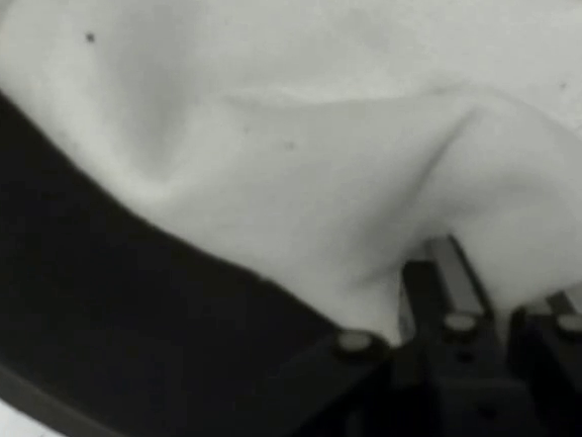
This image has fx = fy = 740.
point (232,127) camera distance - 14.5 cm
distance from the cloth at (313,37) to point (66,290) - 7.6 cm
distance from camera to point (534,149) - 14.5 cm
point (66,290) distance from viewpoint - 16.3 cm
